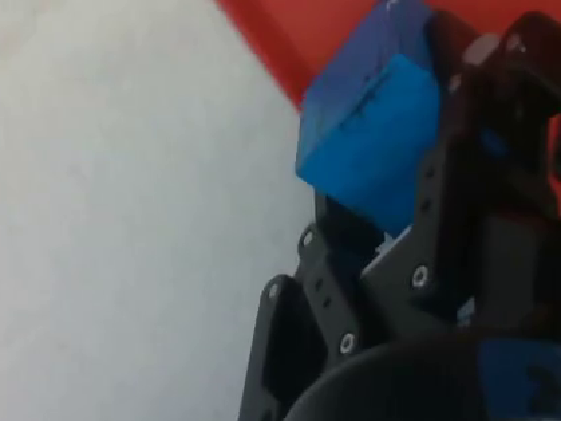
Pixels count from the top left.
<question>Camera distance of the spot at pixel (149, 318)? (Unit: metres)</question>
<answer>0.376 metres</answer>
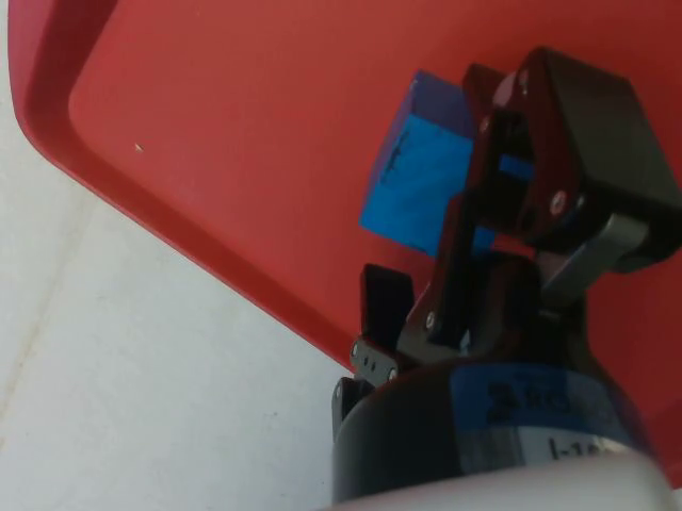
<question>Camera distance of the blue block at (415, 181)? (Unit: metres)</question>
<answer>0.229 metres</answer>
